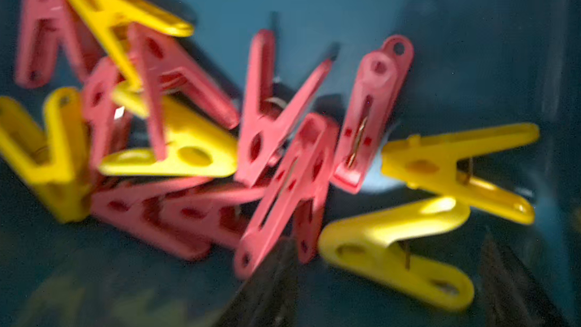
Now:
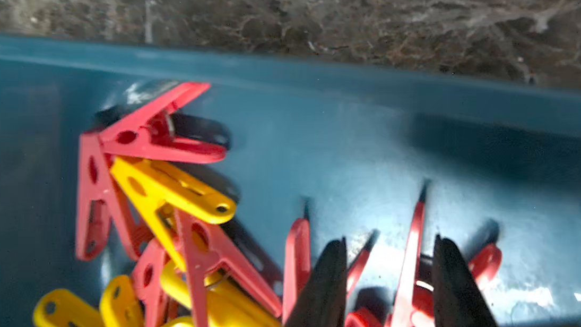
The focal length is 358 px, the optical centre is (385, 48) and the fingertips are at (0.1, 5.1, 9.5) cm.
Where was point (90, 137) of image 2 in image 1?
out of view
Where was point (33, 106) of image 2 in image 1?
out of view
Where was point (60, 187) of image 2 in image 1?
[2, 7]
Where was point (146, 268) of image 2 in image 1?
[95, 89]
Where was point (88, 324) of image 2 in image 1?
[32, 140]
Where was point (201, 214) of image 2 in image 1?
[158, 25]
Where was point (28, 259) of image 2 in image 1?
out of view
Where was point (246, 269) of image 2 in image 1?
[203, 79]
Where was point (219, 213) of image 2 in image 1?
[177, 27]
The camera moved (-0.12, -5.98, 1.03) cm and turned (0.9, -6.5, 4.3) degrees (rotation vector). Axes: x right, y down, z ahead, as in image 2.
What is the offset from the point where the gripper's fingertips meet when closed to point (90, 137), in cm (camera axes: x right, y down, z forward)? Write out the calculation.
Same point in image 1: out of view, so can't triangulate
Depth by eye ≈ 15.1 cm
Right of the camera ≈ -12.5 cm
Down from the camera ≈ 3.5 cm
From the fingertips = (right, down, depth) - fingertips = (-12.5, 3.5, 15.1) - (0.1, 5.1, 9.5) = (-12.6, -1.6, 5.6) cm
Between the fingers? no
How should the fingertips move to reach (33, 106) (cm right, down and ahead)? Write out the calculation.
Same point in image 1: out of view, so can't triangulate
Depth by eye ≈ 13.8 cm
Right of the camera ≈ -13.7 cm
Down from the camera ≈ 2.1 cm
From the fingertips = (right, down, depth) - fingertips = (-13.7, 2.1, 13.8) - (0.1, 5.1, 9.5) = (-13.8, -3.0, 4.3) cm
Between the fingers? no
